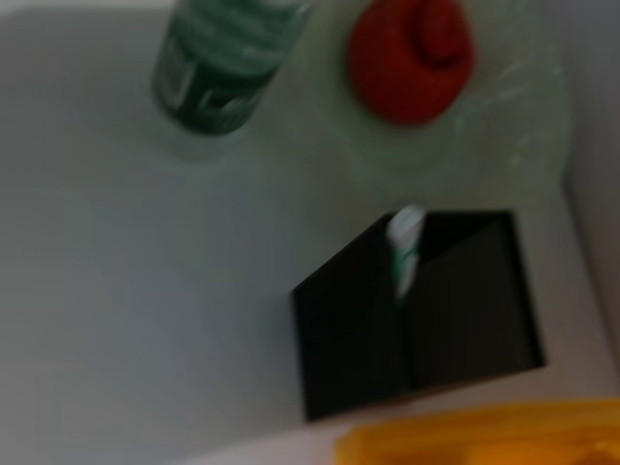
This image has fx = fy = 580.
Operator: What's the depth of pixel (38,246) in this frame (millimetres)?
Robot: 304 mm, roughly.
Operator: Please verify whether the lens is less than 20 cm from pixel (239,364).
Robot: no
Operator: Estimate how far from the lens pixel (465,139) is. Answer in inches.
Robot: About 17.6 in.
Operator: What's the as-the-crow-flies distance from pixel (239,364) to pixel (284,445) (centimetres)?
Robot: About 4.9 cm apart.
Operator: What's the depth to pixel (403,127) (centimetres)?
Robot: The camera is 43.1 cm from pixel (403,127).
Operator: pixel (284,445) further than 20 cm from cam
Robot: yes
